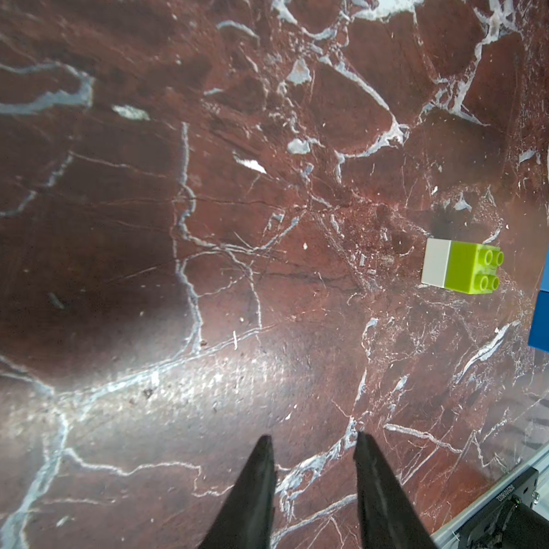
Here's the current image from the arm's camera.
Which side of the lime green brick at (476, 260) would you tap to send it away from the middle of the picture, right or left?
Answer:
Left
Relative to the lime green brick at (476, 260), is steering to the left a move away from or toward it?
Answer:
Away from
